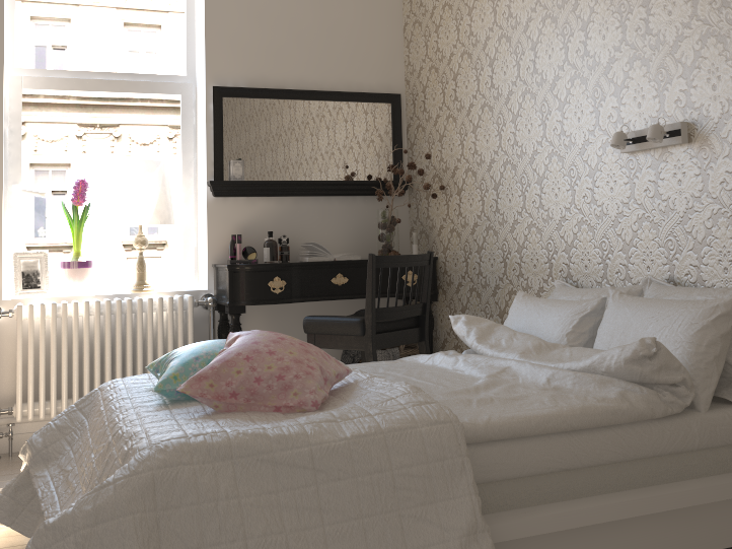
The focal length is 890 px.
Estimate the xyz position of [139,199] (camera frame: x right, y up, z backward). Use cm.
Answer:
(-111, 37, -441)

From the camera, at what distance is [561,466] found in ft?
7.24

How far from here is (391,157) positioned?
4944 mm

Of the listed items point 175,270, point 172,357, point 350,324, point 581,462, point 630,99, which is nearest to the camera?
point 581,462

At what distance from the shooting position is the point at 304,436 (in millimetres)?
1960

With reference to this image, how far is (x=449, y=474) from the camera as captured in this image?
78.3 inches

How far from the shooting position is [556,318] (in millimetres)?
3080

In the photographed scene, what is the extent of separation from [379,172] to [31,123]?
181 centimetres

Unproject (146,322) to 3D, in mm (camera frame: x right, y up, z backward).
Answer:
(-1056, -222, -4421)

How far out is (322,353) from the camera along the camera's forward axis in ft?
7.92

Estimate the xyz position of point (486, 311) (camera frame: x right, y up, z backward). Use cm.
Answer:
(56, -17, -422)

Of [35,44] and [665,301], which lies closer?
[665,301]

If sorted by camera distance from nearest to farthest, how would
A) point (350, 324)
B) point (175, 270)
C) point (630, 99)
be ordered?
point (630, 99)
point (350, 324)
point (175, 270)

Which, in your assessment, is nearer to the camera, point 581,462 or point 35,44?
point 581,462

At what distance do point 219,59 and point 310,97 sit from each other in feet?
1.71

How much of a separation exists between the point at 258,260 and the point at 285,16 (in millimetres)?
1311

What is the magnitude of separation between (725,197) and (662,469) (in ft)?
3.03

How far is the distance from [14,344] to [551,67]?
9.01ft

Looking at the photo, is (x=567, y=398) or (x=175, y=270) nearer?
(x=567, y=398)

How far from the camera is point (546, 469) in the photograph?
219 cm

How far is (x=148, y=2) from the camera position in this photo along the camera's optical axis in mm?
4733

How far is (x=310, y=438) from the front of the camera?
6.43 feet

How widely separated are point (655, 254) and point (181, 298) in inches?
91.1
